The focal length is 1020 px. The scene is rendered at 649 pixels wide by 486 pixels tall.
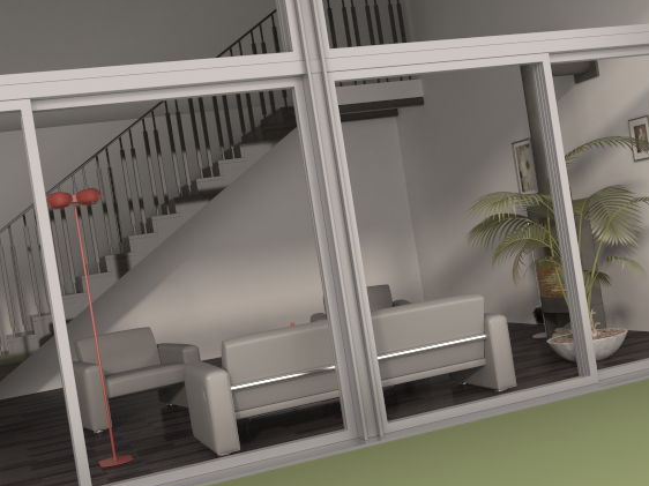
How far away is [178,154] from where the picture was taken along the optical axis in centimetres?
1266

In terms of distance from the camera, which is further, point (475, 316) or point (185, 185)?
point (185, 185)

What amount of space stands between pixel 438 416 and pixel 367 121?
25.0 ft

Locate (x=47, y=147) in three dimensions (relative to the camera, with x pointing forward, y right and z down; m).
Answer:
(12.22, -3.19, -1.11)

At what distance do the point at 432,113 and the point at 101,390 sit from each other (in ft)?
19.2

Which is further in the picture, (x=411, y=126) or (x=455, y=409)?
(x=411, y=126)

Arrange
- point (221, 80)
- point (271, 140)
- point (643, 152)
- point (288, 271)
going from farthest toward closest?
1. point (288, 271)
2. point (271, 140)
3. point (643, 152)
4. point (221, 80)

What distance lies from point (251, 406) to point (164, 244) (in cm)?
628

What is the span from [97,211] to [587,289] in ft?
21.8

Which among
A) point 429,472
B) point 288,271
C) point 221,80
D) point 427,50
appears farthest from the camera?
point 288,271

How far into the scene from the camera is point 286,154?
13052mm

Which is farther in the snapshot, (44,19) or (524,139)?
(44,19)

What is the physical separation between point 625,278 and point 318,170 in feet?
13.0

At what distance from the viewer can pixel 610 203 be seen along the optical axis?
8.36 m

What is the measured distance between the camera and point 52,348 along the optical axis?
12145 millimetres

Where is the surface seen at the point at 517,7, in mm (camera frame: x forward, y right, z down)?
(10036, 1920, -2347)

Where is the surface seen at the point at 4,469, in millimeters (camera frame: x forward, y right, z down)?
(7339, -2202, 1564)

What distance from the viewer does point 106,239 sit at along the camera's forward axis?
12.4m

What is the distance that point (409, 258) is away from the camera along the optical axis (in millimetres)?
13483

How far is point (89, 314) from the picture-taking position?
1228 centimetres

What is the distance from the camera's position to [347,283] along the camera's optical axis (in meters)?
6.12

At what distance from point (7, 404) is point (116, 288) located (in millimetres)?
1835

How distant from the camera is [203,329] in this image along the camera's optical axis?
12662mm
